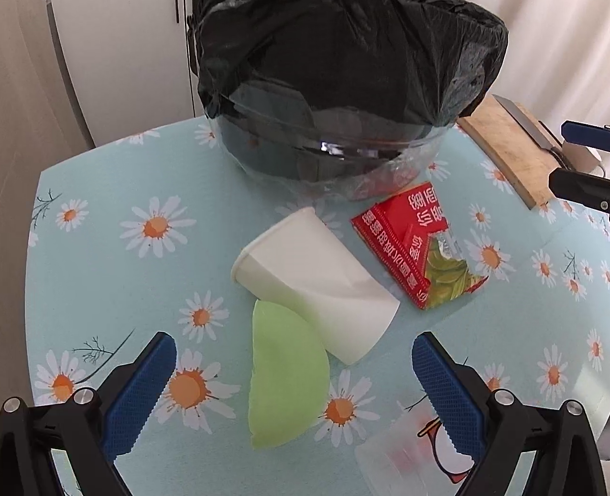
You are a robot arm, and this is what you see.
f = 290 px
Comparing how far pixel (180, 113) and pixel (245, 413) are from the camera, the farther is pixel (180, 113).
Pixel (333, 483) lies at roughly 15 centimeters from the camera.
Between pixel (98, 396) and pixel (427, 461), the distance is 22 centimeters.
The camera is separated from pixel (98, 396) by 6 centimeters.
From the lens, pixel (121, 87) is about 90 centimeters away.
Of pixel (89, 89) and pixel (427, 461), the camera is closer to pixel (427, 461).
Pixel (333, 483) lies at a distance from pixel (245, 413) of about 8 centimeters.
